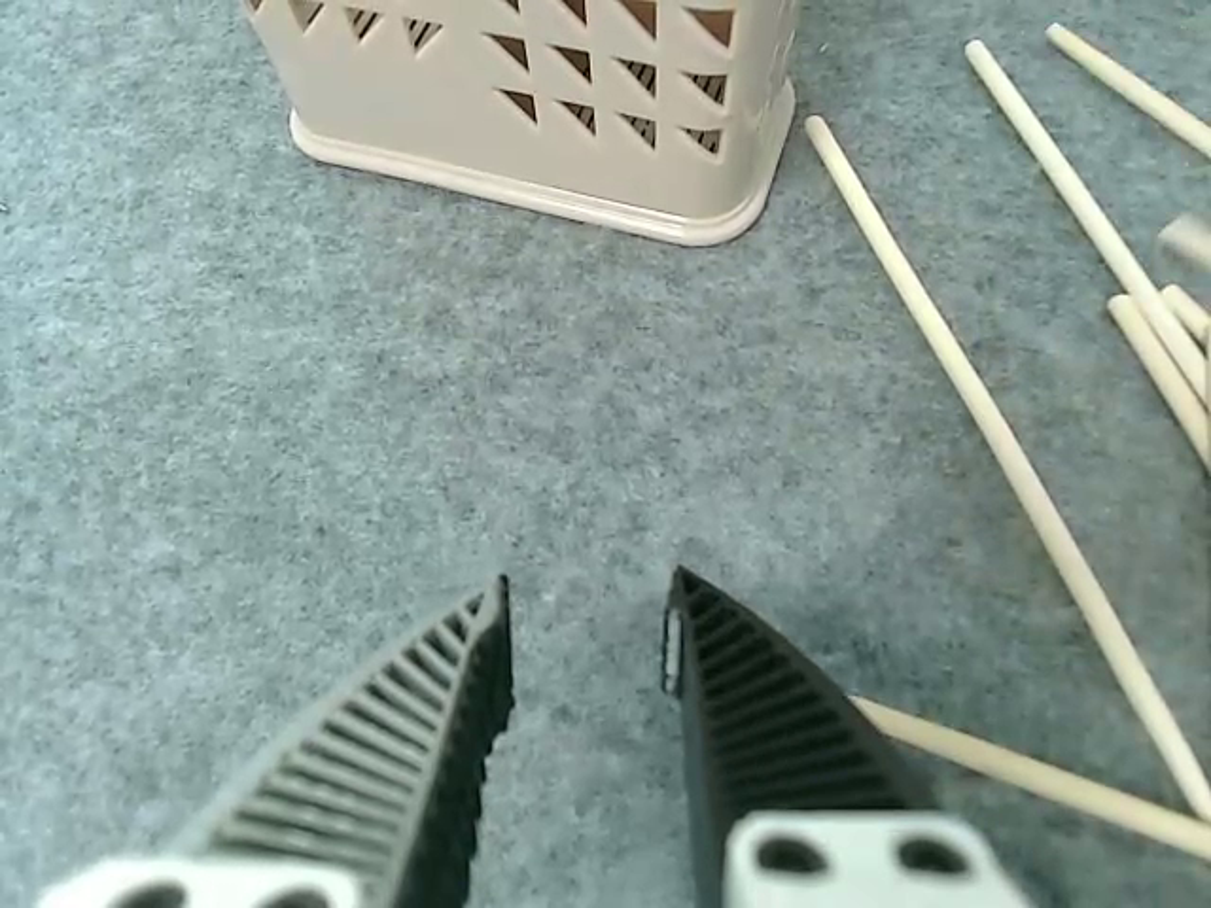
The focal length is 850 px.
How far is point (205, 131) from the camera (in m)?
0.261
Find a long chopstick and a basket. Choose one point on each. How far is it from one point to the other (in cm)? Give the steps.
Long chopstick: at (1003, 456), depth ≈ 19.8 cm
Basket: at (570, 114), depth ≈ 21.4 cm
Offset across the image ≈ 13.2 cm
Depth offset = 21.4 - 19.8 = 1.6 cm
Total distance = sqrt(offset across the image^2 + depth offset^2) = sqrt(13.2^2 + 1.6^2) = 13.3 cm
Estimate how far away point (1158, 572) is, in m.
0.188
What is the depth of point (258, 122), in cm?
26.3
